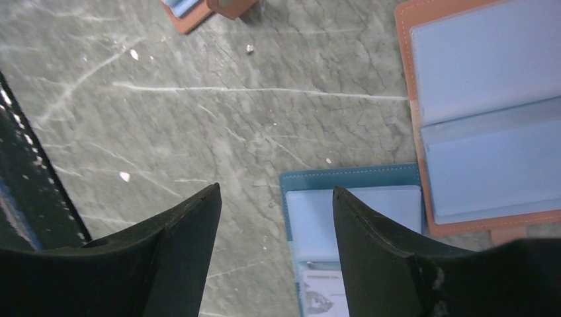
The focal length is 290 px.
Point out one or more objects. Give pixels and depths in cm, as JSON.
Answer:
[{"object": "blue-cover holder", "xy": [313, 221], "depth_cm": 21.7}]

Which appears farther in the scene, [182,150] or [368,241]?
[182,150]

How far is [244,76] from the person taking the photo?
210 millimetres

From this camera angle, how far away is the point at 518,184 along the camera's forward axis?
7.15 inches

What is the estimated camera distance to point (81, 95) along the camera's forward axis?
0.799ft

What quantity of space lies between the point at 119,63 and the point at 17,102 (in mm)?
119

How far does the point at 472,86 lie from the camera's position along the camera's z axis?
0.169 meters

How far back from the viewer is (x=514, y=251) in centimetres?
3.5

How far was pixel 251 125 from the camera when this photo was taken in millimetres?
219

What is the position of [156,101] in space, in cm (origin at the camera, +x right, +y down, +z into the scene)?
(-10.4, -4.5, 23.0)

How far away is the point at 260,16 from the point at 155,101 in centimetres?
10.7

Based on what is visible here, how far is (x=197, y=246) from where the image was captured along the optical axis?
11.1 centimetres

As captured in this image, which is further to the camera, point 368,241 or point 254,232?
point 254,232

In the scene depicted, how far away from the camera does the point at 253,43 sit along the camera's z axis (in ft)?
0.664

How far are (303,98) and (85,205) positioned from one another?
0.776ft

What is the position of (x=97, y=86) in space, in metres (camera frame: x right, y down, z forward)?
(-0.157, -0.059, 0.238)

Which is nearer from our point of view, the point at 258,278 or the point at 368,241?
the point at 368,241
